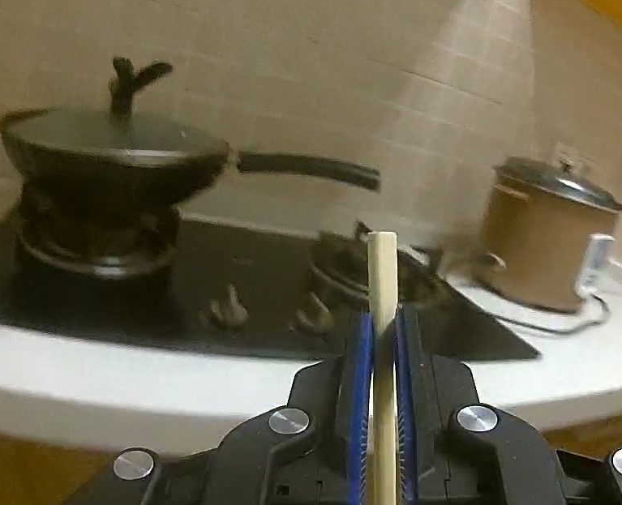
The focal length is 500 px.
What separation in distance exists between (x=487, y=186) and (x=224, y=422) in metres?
0.895

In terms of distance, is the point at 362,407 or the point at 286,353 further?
the point at 286,353

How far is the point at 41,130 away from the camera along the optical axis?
0.481 m

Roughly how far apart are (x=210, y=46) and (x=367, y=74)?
1.016ft

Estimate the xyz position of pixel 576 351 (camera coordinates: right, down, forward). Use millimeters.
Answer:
(387, 157, 659)

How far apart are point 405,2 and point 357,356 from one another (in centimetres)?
95.0

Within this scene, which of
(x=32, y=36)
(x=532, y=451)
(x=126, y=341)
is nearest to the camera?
(x=532, y=451)

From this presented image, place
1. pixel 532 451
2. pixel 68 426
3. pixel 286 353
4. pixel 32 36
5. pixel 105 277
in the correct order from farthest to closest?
pixel 32 36 → pixel 105 277 → pixel 286 353 → pixel 68 426 → pixel 532 451

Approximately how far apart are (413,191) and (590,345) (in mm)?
500

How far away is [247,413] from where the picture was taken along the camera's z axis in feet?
1.307

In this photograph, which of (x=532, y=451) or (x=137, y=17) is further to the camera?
(x=137, y=17)

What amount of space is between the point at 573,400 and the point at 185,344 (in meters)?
0.452

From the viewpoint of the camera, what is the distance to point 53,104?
2.549 feet

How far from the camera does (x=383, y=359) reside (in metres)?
0.119

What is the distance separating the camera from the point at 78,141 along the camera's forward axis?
0.468m

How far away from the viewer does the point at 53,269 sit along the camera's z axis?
1.710 feet

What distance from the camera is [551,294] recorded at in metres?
0.802

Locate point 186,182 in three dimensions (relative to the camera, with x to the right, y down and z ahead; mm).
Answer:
(-145, -78, 564)

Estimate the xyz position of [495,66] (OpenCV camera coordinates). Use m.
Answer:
(0.401, -0.409, 0.989)

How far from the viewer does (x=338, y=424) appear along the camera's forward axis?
85 millimetres

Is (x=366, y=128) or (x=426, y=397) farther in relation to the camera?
(x=366, y=128)

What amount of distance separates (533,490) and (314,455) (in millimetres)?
36

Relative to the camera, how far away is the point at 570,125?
110.3cm
